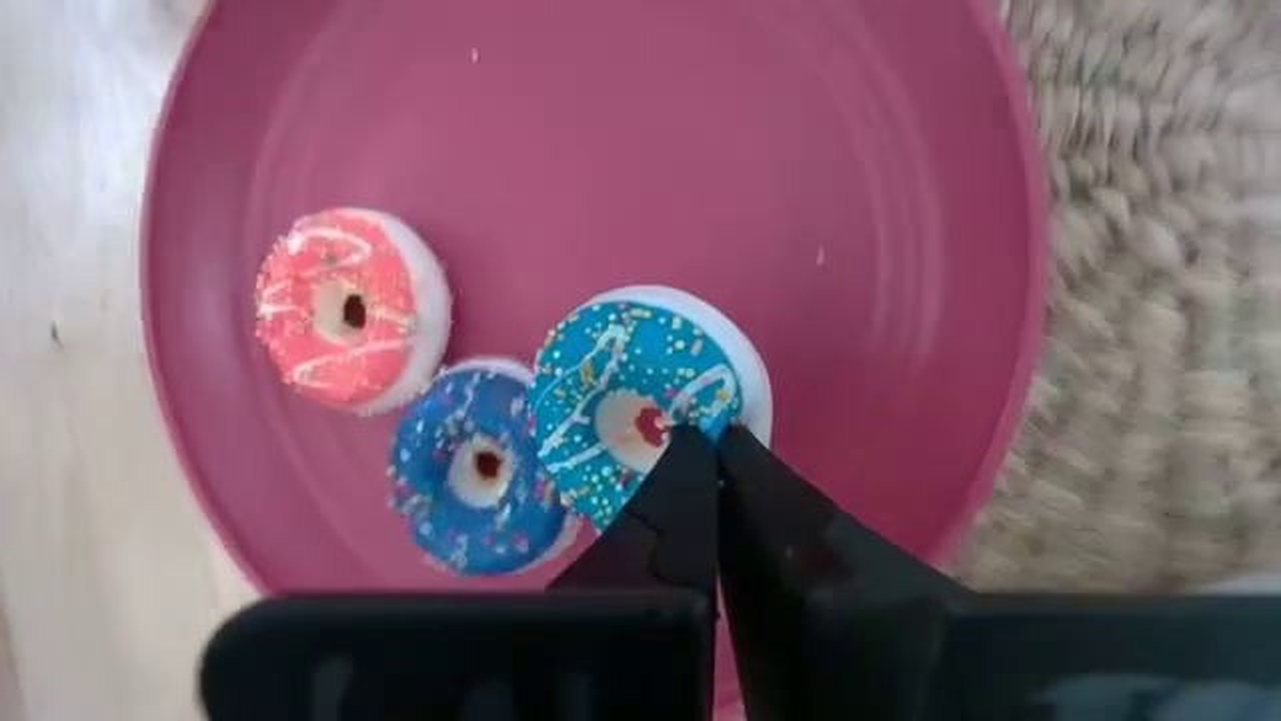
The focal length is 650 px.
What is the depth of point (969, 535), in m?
0.142
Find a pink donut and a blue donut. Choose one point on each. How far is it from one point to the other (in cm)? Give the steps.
Pink donut: at (353, 291), depth ≈ 15.3 cm
Blue donut: at (473, 493), depth ≈ 15.0 cm
Offset in the image plane ≈ 5.6 cm
Depth offset = 15.3 − 15.0 = 0.3 cm
Distance = √(offset in the image plane² + depth offset²) = √(5.6² + 0.3²) = 5.6 cm
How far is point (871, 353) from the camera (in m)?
0.137
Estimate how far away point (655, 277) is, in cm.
15.1
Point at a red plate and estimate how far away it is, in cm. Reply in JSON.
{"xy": [763, 153], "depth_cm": 14.2}
